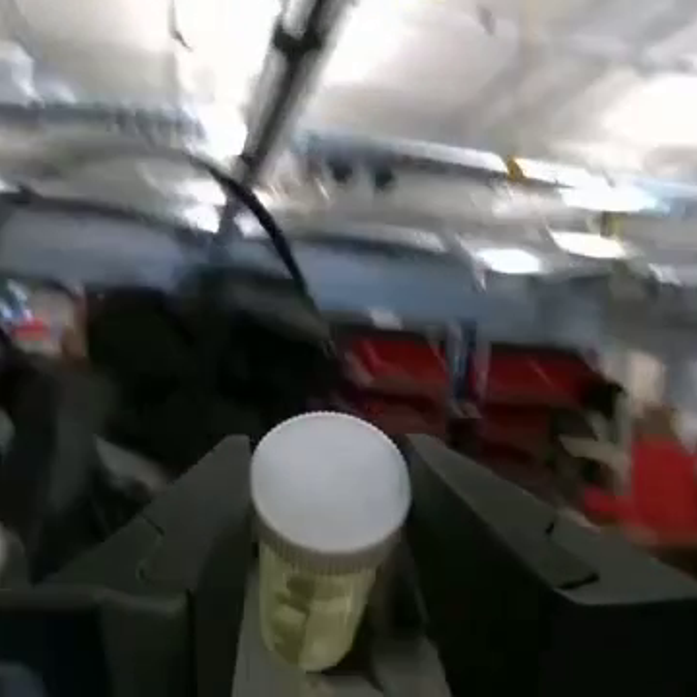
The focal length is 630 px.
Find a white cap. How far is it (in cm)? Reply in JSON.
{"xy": [330, 477], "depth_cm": 9.8}
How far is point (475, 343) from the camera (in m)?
4.786
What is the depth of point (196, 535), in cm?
6.8
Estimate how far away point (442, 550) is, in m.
0.084
